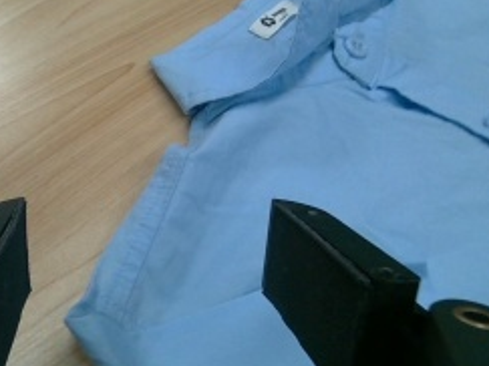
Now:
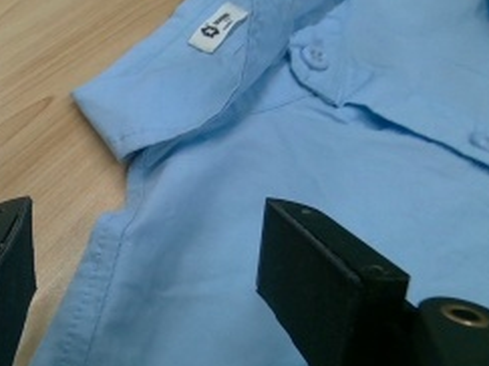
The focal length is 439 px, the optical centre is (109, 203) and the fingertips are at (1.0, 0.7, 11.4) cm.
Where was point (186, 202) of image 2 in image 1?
[237, 143]
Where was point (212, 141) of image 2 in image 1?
[261, 103]
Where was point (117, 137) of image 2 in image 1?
[185, 94]
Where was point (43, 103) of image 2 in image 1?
[125, 68]
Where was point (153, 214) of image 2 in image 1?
[212, 146]
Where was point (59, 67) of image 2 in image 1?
[139, 42]
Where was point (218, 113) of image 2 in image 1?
[267, 80]
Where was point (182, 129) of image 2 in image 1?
[237, 90]
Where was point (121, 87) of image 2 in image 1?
[191, 58]
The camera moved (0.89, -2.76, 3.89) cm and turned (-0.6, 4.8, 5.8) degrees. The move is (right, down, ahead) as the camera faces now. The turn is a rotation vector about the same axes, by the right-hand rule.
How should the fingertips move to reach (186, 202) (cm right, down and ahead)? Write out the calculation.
Match in image 1: (237, 143)
Lens distortion: small
Corrected for the turn = (237, 143) rotated by (0.6, -4.8, -5.8) degrees = (191, 129)
Parallax in y = 129 - 202 = -73 px
Pixels from centre = 129 - 203 = -74 px
Depth = (focal length * move down - pixels from centre * move ahead) / parallax = (439 * (-2.76) - (-74) * 3.89) / (-73) = (-1211.64 - (-287.86)) / (-73) = -923.78 / (-73) = 12.7 cm
Right of the camera = (x - centre x) * depth / focal length = (186 - 109) * 12.7 / 439 = 2.2 cm
Down from the camera = (y - centre y) * depth / focal length = (202 - 203) * 12.7 / 439 = 0.0 cm
From the fingertips = (right, down, depth) - fingertips = (2.2, 0.0, 12.7) - (1.0, 0.7, 11.4) = (1.2, -0.7, 1.3) cm
If I closed now, would that point be between the fingertips? maybe
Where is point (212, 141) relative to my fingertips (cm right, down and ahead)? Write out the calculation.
Match in image 1: (261, 103)
Lens distortion: small
Corrected for the turn = (261, 103) rotated by (0.6, -4.8, -5.8) degrees = (211, 88)
Parallax in y = 88 - 141 = -53 px
Pixels from centre = 88 - 203 = -115 px
Depth = (focal length * move down - pixels from centre * move ahead) / parallax = (439 * (-2.76) - (-115) * 3.89) / (-53) = (-1211.64 - (-447.35)) / (-53) = -764.29 / (-53) = 14.4 cm
Right of the camera = (x - centre x) * depth / focal length = (212 - 109) * 14.4 / 439 = 3.4 cm
Down from the camera = (y - centre y) * depth / focal length = (141 - 203) * 14.4 / 439 = -2.0 cm
From the fingertips = (right, down, depth) - fingertips = (3.4, -2.0, 14.4) - (1.0, 0.7, 11.4) = (2.4, -2.7, 3.0) cm
If I closed now, would that point be between the fingertips? no
